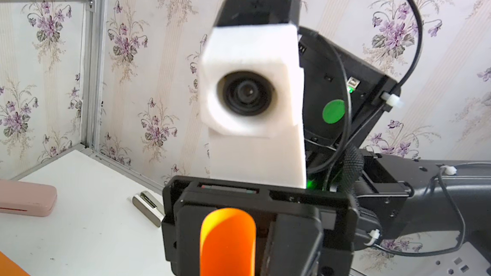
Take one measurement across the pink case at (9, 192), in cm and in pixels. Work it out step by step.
Physical size ≈ 7.2 cm
Opposite edges: (7, 213), (11, 179)
Apparent size = √((11 - 7)² + (213 - 179)²) = 34 px
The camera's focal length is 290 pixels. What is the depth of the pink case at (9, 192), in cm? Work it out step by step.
Distance = focal length × physical size / apparent size = 290 × 7.2 / 34 = 61.4 cm
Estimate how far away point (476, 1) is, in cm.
48.7
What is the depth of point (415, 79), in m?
0.561
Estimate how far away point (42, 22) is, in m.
0.625
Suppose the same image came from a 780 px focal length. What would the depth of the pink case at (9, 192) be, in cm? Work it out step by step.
Distance = focal length × physical size / apparent size = 780 × 7.2 / 34 = 165.2 cm
